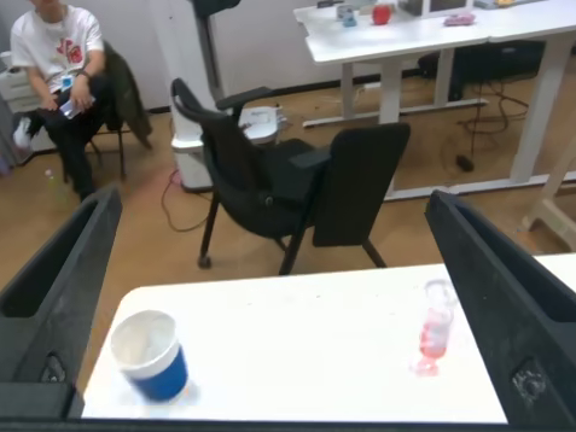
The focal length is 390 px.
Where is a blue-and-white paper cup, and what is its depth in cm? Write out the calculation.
Location: (147, 354)
Edge pixels: (137, 314), (160, 400)
Size in the image = sqrt((160 - 137)^2 + (400 - 314)^2) = 89 px
True size: about 9.8 cm
Depth = focal length * true size / size in the image = 390 * 9.8 / 89 = 42.9 cm
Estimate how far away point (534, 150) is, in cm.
163.9
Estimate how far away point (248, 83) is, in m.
3.218
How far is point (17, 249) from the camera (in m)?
2.034
